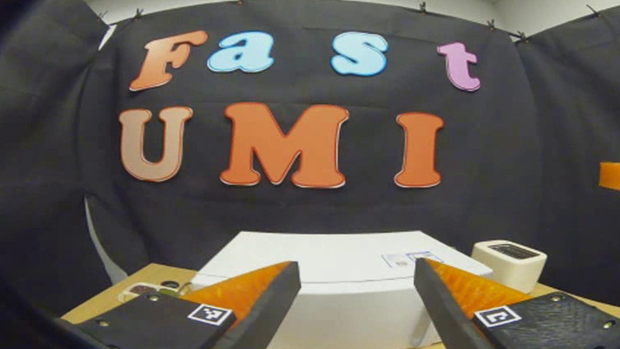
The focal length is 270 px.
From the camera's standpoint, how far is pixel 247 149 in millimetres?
762

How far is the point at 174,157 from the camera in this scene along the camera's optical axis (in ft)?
2.53

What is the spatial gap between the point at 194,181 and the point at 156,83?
0.41 meters

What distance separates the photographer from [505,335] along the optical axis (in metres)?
0.05

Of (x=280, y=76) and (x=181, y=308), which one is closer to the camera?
(x=181, y=308)

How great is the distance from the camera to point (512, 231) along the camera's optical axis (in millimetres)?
745

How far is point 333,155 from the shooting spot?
0.76 meters

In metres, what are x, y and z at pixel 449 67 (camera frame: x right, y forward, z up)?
(0.465, 0.738, 0.418)

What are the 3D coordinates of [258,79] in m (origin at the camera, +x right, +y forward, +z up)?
(-0.166, 0.757, 0.329)

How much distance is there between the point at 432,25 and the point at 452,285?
1.01m

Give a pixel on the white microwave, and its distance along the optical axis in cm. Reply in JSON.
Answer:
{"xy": [348, 304], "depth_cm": 28.5}

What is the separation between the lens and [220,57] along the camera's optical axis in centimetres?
75.6

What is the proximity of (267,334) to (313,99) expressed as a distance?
29.03 inches

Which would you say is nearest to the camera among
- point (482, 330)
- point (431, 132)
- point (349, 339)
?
point (482, 330)

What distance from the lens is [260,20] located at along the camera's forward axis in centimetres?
74.2

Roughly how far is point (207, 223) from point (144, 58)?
0.73 metres

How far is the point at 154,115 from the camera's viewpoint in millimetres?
762

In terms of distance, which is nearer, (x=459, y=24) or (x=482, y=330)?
(x=482, y=330)

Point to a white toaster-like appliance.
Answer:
(509, 262)
